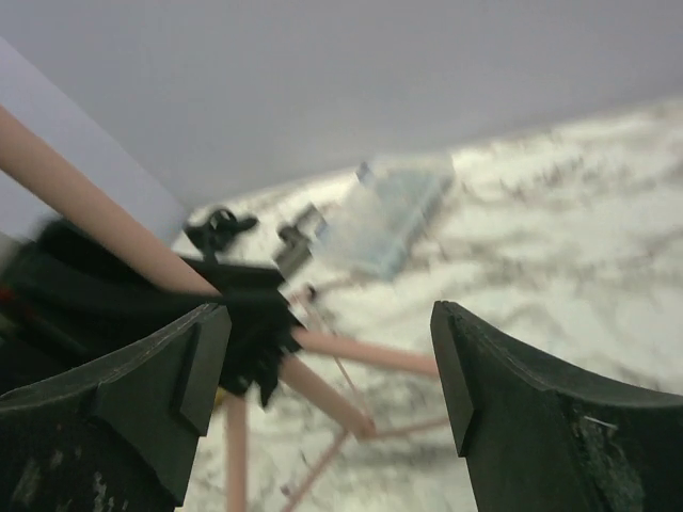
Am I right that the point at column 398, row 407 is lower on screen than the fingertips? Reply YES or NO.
YES
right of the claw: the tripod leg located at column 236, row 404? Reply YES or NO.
NO
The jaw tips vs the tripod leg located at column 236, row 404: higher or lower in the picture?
higher
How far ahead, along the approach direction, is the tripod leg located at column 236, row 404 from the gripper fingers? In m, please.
approx. 0.012 meters
